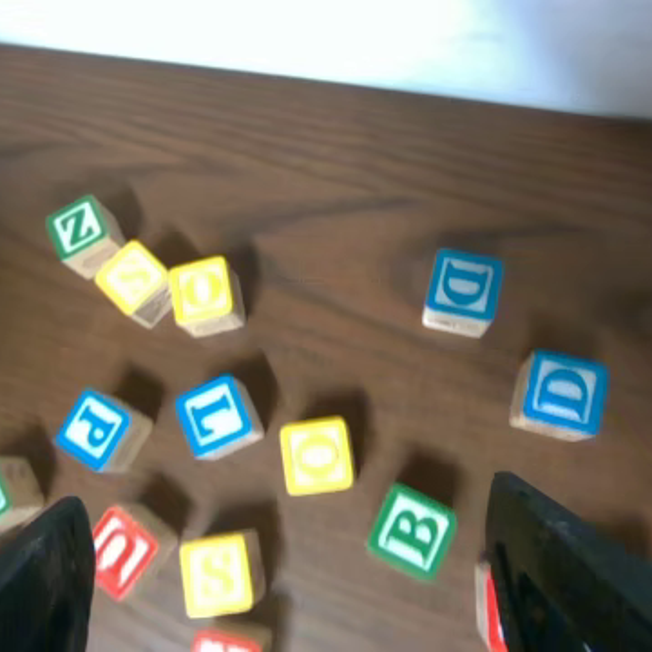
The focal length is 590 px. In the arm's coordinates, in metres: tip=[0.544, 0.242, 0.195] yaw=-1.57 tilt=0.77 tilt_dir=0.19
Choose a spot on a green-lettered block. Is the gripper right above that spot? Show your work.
Green-lettered block: at (415, 524)
Spot straight below the gripper: (346, 527)
Error right in the image ≈ 0.031 m
Error up in the image ≈ 0.002 m
Image right, in the arm's axes = (cos(yaw), sin(yaw)) = (cos(-1.57), sin(-1.57)) = (0.001, -1.000)
Image up, in the arm's axes = (-sin(yaw), cos(yaw)) = (1.000, 0.001)
Move = error right * image right + error up * image up = 0.031 * (0.001, -1.000) + 0.002 * (1.000, 0.001) = (0.002, -0.031) m
Target = tip + move = (0.544, 0.242) + (0.002, -0.031) = (0.546, 0.211) m
Distance to move = sqrt(0.002^2 + (-0.031)^2) = 0.031 m
Lined up (within 0.02 m)? 0.031 >= 0.02, so no
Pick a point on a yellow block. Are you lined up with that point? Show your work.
Yellow block: at (316, 441)
Spot straight below the gripper: (346, 527)
Error right in the image ≈ -0.010 m
Error up in the image ≈ 0.037 m
Image right, in the arm's axes = (cos(yaw), sin(yaw)) = (cos(-1.57), sin(-1.57)) = (0.001, -1.000)
Image up, in the arm's axes = (-sin(yaw), cos(yaw)) = (1.000, 0.001)
Move = error right * image right + error up * image up = -0.010 * (0.001, -1.000) + 0.037 * (1.000, 0.001) = (0.037, 0.010) m
Target = tip + move = (0.544, 0.242) + (0.037, 0.010) = (0.581, 0.252) m
Distance to move = sqrt(0.037^2 + 0.010^2) = 0.038 m
Lined up (within 0.02 m)? 0.038 >= 0.02, so no
